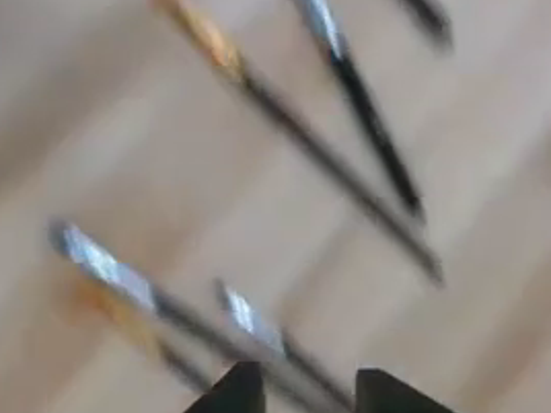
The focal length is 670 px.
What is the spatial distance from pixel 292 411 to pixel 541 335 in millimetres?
132

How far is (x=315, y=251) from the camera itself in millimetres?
286

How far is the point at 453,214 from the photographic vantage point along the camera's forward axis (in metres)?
0.307

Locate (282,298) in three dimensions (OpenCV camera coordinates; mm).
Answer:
(3, 40, 282)

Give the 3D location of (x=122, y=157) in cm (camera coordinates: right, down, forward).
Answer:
(-5.9, -1.9, 25.8)

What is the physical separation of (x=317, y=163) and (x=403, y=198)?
0.043m

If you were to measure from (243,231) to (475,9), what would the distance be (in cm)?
14.3

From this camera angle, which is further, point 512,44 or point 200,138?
point 512,44

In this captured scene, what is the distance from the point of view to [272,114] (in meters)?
0.278

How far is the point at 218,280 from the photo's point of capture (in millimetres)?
272

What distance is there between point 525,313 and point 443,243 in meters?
0.059

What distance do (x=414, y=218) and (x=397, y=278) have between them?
2.7 cm

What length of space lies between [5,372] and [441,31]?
23.0 centimetres

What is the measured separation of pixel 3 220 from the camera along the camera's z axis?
0.245m

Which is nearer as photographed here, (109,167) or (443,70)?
(109,167)

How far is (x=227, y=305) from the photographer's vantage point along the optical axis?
27.4cm

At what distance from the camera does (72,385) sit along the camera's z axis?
0.835 ft

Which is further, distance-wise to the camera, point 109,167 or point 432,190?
point 432,190

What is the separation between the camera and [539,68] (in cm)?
31.9

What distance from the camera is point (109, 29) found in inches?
10.07

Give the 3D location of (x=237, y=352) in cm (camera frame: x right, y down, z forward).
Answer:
(-1.6, 6.2, 27.6)
